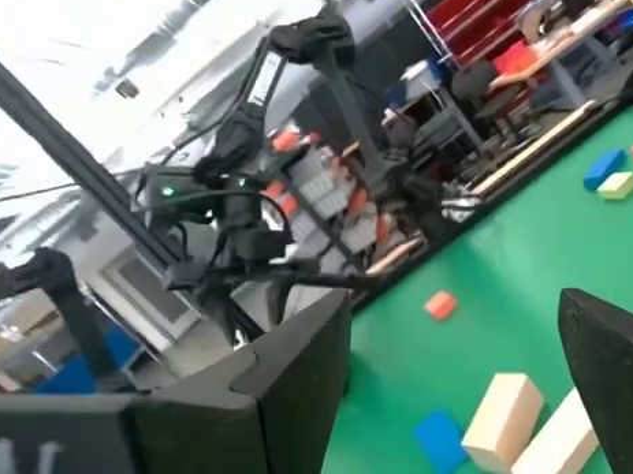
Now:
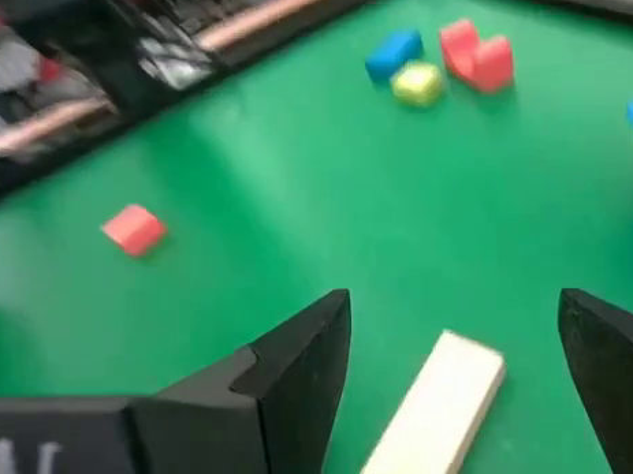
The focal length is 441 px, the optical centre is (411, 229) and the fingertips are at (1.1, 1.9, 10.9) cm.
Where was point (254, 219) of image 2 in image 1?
[508, 292]
